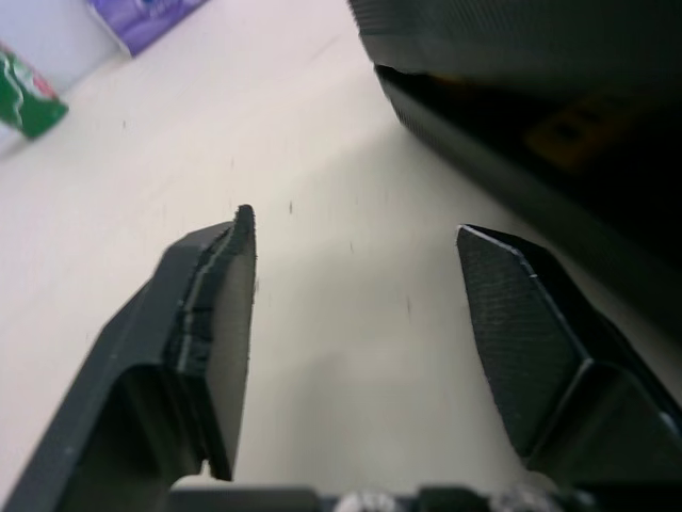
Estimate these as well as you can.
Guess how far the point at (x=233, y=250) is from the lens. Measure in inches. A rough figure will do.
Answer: 3
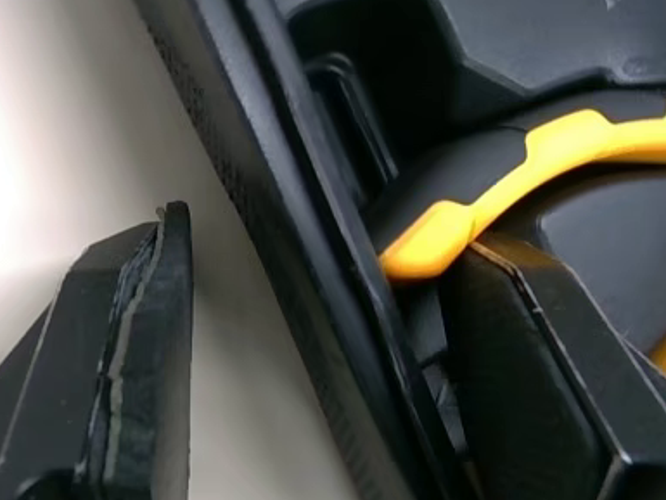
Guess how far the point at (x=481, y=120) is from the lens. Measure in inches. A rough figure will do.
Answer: 4
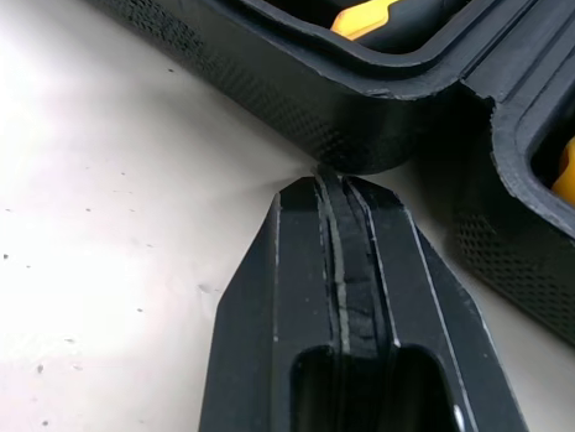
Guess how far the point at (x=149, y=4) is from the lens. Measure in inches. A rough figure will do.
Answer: 4
